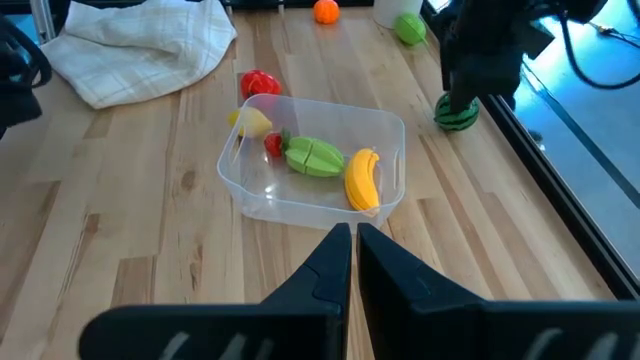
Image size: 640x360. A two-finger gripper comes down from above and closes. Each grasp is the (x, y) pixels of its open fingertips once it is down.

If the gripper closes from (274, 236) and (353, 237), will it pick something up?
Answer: No

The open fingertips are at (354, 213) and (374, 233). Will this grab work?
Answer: Yes

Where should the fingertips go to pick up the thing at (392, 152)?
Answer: [[281, 162], [346, 165]]

